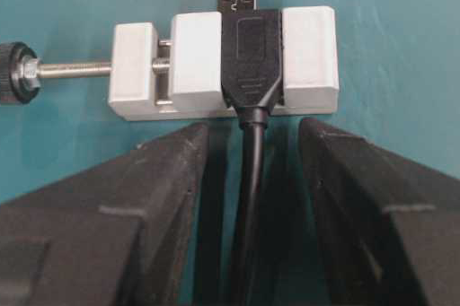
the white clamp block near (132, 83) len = 2.4 centimetres
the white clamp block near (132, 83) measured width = 1.1 centimetres
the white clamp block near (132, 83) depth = 14.7 centimetres
